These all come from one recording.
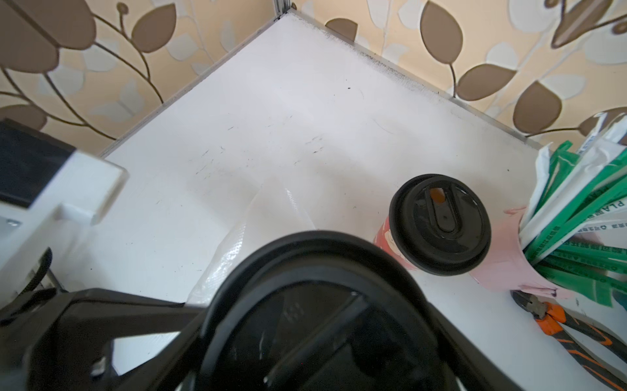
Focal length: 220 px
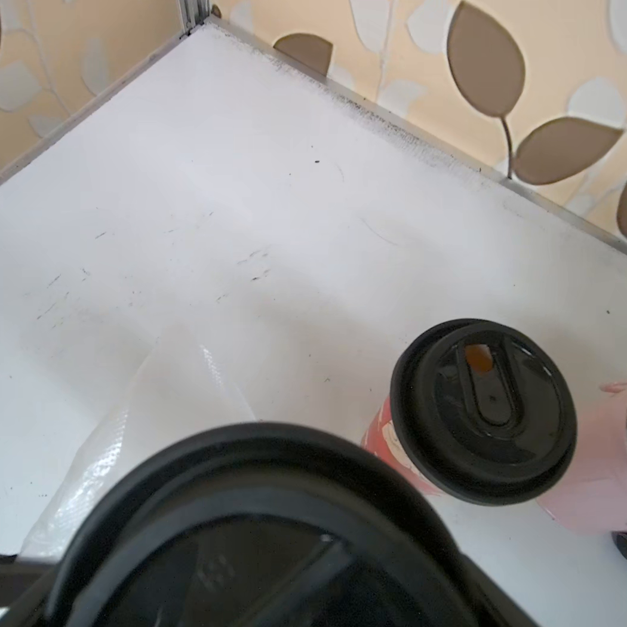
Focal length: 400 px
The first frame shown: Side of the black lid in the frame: right.
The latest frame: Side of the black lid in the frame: right.
